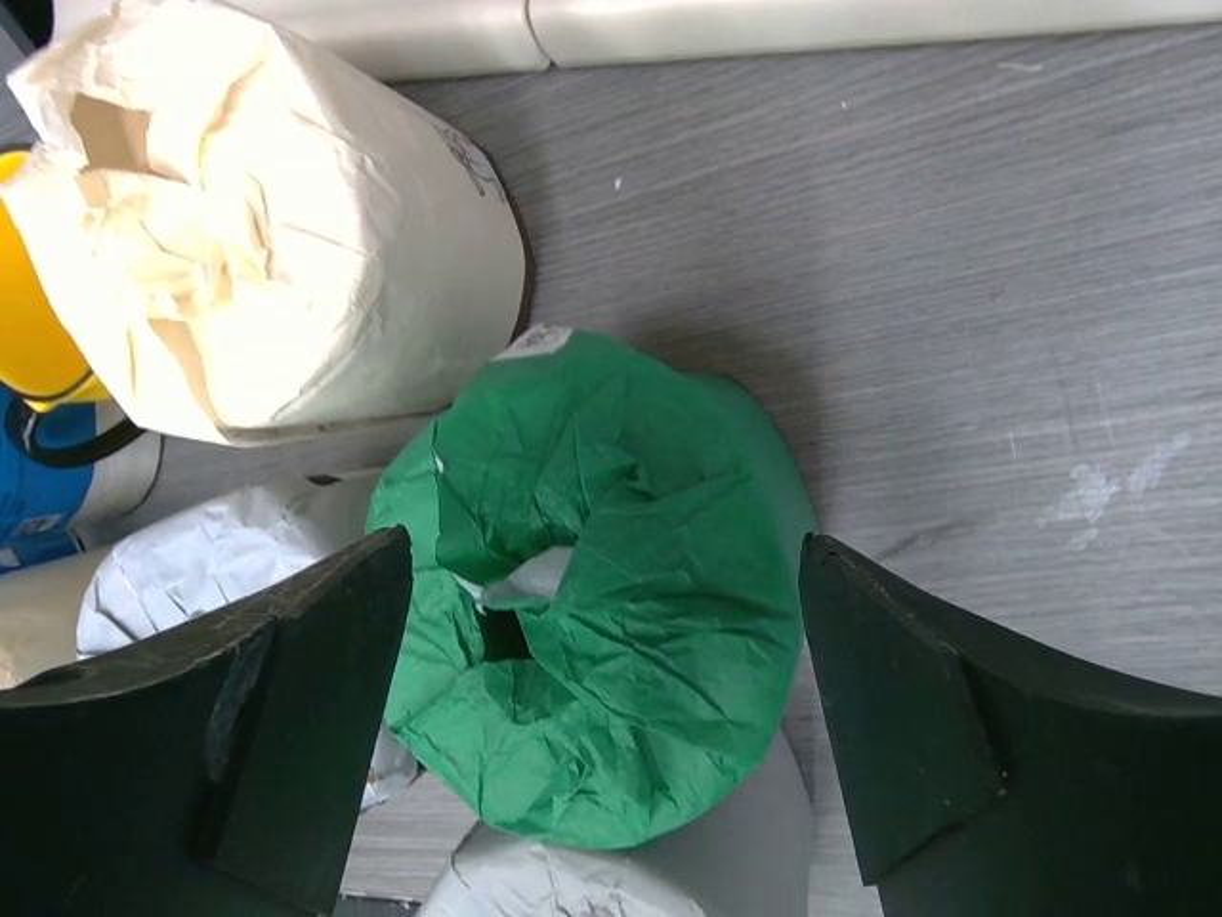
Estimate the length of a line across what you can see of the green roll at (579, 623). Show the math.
Real size ≈ 12.0 cm
Opposite edges: (554, 843), (612, 338)
Apparent size = √((612 - 554)² + (843 - 338)²) = 508 px
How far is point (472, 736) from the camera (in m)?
0.18
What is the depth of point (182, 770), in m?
0.07
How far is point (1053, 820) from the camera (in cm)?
6.4
